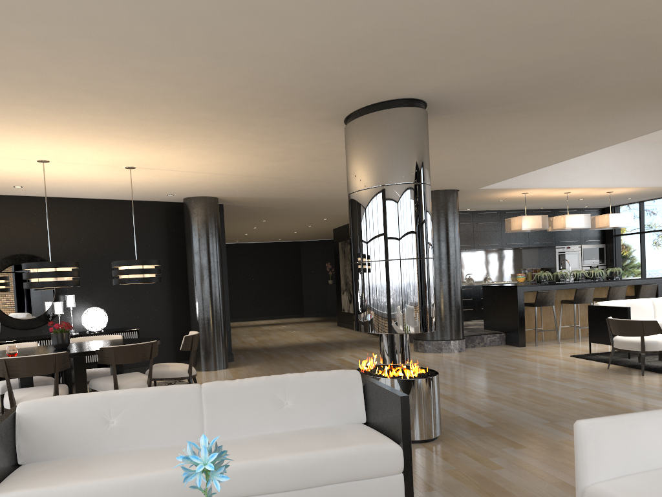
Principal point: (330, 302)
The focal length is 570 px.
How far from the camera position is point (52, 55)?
10.9 feet

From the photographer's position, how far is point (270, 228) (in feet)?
49.2

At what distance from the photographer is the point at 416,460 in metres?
4.19

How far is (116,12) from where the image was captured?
2.83 m

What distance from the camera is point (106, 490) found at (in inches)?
99.8

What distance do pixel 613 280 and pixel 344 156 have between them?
21.0ft

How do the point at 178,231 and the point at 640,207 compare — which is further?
the point at 640,207

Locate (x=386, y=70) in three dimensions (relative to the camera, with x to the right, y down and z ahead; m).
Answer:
(0.38, -1.56, 3.83)

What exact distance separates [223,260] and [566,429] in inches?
259

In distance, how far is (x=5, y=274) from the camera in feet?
25.7

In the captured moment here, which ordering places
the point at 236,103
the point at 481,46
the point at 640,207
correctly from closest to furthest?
the point at 481,46 → the point at 236,103 → the point at 640,207

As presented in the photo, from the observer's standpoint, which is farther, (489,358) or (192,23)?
(489,358)

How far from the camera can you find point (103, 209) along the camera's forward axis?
8.63 meters

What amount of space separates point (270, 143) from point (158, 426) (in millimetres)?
3442

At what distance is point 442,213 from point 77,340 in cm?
592

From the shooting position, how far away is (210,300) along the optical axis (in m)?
8.95

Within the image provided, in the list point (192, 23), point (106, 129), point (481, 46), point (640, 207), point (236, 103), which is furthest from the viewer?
point (640, 207)

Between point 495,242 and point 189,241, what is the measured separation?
7372 millimetres

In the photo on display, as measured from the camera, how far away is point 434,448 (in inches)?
175

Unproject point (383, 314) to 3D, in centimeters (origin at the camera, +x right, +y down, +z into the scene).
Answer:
(43, 9, 462)

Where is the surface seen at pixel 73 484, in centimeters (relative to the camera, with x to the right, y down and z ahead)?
(-114, 80, 253)

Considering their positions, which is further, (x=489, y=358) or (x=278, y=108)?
(x=489, y=358)

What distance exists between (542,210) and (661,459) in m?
12.0
